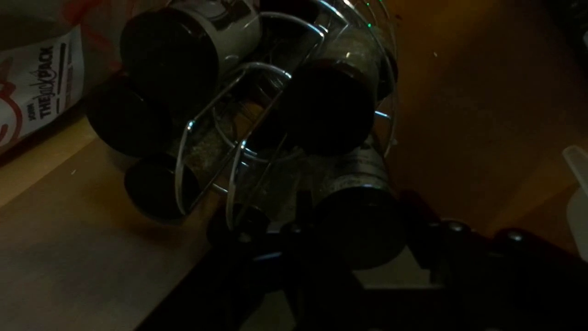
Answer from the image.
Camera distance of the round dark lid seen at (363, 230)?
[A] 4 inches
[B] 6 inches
B
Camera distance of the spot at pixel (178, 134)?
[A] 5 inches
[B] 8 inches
B
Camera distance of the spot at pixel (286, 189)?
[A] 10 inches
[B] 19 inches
A
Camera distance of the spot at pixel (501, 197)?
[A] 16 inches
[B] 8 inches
A
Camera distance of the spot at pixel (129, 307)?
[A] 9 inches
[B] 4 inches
A
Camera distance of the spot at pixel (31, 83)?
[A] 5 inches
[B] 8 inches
B
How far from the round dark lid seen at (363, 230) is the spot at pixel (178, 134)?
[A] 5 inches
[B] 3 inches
A
